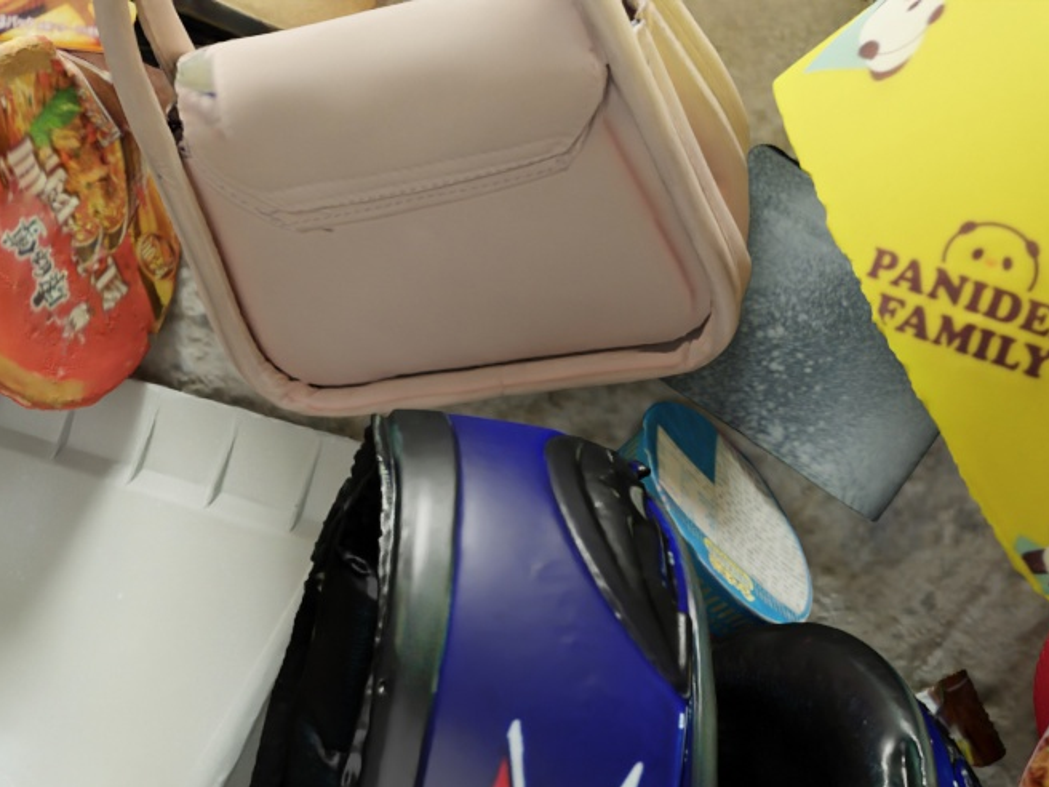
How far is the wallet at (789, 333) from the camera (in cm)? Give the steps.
Edge pixels: (757, 147), (877, 519)
Physical span ≈ 15.0 cm
Span in pixels = √((877 - 757)² + (519 - 147)²) = 391 px
Focal length ≈ 1470 px
Depth = focal length × physical span / span in pixels = 1470 × 15.0 / 391 = 56.4 cm
